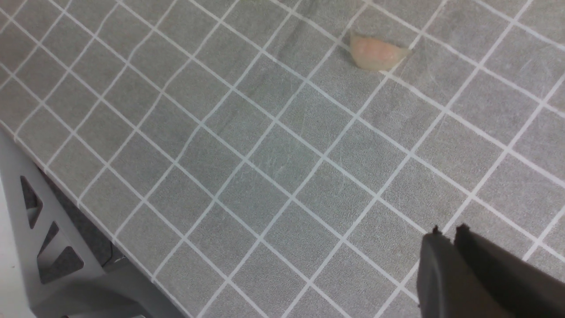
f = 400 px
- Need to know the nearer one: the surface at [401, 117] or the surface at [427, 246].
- the surface at [427, 246]
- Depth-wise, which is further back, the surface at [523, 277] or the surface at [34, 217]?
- the surface at [34, 217]
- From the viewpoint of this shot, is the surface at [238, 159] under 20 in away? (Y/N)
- Y
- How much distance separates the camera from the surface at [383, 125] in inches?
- about 11.5 in
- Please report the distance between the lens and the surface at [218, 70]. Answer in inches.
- about 13.2 in
